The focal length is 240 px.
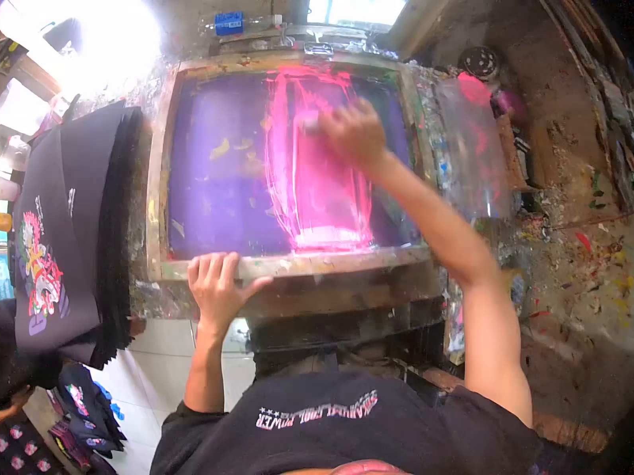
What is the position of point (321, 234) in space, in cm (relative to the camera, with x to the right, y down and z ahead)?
(0.8, -0.5, 44.2)

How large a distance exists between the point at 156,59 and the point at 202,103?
24.2 centimetres

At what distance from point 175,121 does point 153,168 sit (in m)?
0.119

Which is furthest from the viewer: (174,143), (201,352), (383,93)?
(383,93)

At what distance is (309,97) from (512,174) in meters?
0.583

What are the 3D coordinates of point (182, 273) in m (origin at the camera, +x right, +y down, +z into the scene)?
(-0.224, 0.062, 0.360)

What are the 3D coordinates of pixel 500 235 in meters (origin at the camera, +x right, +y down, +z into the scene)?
(0.504, -0.003, 0.525)

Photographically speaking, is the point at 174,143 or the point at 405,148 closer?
the point at 174,143

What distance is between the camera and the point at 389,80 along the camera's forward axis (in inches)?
18.30

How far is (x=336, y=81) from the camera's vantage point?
0.457 meters

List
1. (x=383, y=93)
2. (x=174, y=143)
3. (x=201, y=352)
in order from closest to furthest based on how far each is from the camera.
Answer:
(x=201, y=352)
(x=174, y=143)
(x=383, y=93)

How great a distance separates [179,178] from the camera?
398mm

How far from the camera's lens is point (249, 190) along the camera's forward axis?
1.390ft

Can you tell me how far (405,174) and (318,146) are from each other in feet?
0.585

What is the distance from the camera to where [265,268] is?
1.264ft

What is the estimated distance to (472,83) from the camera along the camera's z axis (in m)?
0.500

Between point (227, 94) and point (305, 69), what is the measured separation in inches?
6.96

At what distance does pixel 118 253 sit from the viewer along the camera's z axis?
35.3 centimetres

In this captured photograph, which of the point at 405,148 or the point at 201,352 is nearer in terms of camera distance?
the point at 201,352

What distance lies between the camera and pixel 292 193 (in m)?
0.439

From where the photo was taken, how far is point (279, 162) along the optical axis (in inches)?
17.16

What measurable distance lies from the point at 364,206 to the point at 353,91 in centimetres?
26.3
